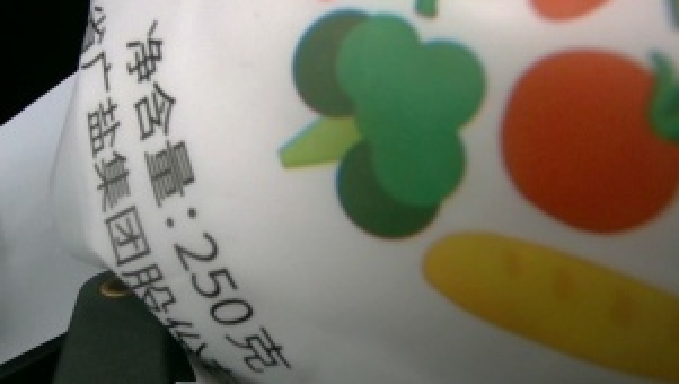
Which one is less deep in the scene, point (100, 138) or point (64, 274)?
point (100, 138)
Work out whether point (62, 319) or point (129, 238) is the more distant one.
point (62, 319)
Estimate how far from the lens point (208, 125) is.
6.1 centimeters
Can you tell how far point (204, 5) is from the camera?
6.0 centimeters
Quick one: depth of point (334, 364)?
6.7 centimeters
